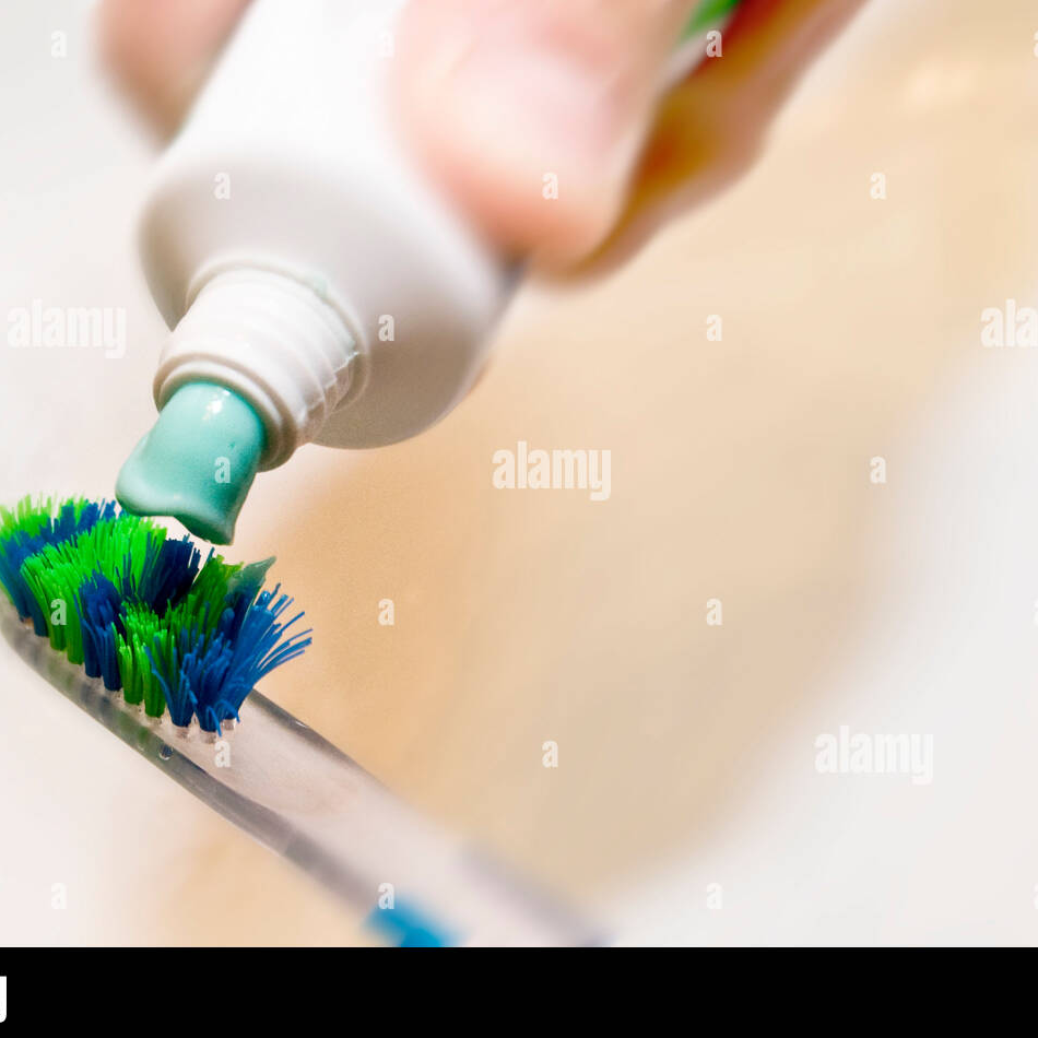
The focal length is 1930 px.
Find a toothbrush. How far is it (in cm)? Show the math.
Pixel: (262, 742)
Opposite edges: (2, 516), (590, 943)
Span in pixels = √((590 - 2)² + (943 - 516)²) = 727 px
Actual span ≈ 5.8 cm
Distance from the camera = focal length × actual span / span in pixels = 1930 × 5.8 / 727 = 15.4 cm
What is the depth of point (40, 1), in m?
0.211
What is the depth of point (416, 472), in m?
0.199
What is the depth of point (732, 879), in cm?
18.7
